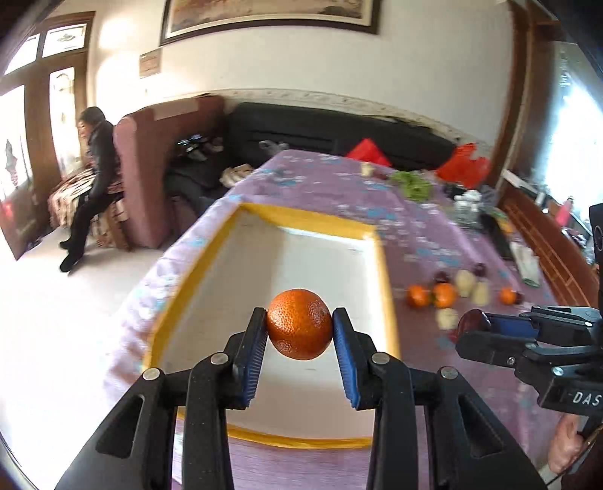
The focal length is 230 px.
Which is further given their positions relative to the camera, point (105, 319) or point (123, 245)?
point (123, 245)

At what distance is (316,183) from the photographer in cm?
55.8

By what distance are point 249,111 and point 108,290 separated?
1.537 m

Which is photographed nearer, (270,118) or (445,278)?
(445,278)

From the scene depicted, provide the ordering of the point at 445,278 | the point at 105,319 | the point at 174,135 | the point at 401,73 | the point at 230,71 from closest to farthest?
the point at 445,278
the point at 105,319
the point at 174,135
the point at 401,73
the point at 230,71

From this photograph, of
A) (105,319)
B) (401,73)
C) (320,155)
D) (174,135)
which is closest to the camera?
(320,155)

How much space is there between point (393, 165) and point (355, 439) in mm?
1627

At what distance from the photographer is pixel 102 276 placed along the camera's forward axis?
110.9cm

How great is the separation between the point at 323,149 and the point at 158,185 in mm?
1083

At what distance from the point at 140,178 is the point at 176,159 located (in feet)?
0.920

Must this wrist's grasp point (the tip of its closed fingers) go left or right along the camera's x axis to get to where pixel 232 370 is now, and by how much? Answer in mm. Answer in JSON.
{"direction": "left", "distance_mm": 25}

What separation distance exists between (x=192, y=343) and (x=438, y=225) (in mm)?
545

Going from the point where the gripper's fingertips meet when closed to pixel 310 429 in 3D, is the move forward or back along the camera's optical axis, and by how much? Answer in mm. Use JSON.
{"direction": "forward", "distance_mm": 33}

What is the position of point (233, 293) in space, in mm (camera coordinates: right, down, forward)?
(-81, 49, 274)

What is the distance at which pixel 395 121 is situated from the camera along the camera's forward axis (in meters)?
1.419

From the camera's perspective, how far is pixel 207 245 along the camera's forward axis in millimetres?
279

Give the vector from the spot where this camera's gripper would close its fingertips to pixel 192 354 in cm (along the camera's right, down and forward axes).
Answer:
(-11.0, 6.8, 7.1)

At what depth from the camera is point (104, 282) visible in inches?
42.64

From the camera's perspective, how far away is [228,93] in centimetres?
150.8

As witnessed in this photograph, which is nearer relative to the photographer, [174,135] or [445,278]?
[445,278]

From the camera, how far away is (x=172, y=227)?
138.9 centimetres

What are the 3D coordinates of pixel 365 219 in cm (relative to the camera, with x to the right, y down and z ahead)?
(13.0, -6.8, 44.9)

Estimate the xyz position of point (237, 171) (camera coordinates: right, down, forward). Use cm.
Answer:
(-36.1, -47.1, 124.1)

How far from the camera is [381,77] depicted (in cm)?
127.1

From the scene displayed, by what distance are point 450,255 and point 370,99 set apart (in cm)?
155.6

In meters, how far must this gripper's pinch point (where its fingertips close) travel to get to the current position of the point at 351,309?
0.164

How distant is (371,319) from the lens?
26.8 centimetres
